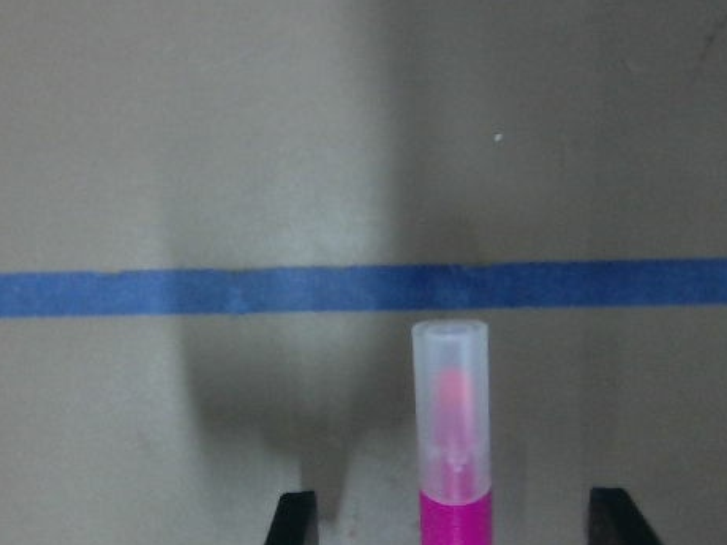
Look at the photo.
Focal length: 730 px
depth of the spot at (155,261): 0.163 metres
estimated depth of the spot at (500,394): 0.162 metres
camera range to the spot at (139,24): 0.155 metres
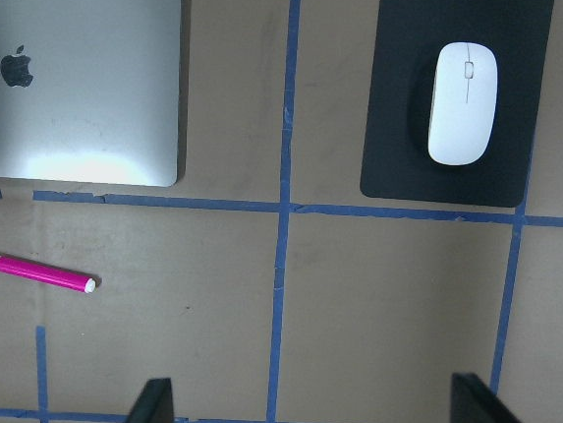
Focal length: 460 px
depth of the spot at (405,186): 0.457 metres
estimated depth of the spot at (101,28): 0.425 metres
camera range to the spot at (9,41): 0.423 metres
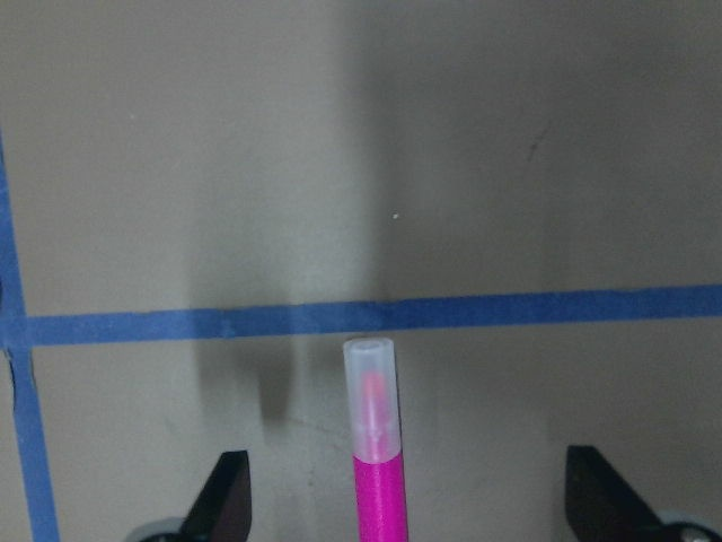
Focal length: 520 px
depth of the spot at (194,340): 0.174 metres
estimated depth of the spot at (129,24): 0.161 metres
camera range to the spot at (311,281): 0.169 metres
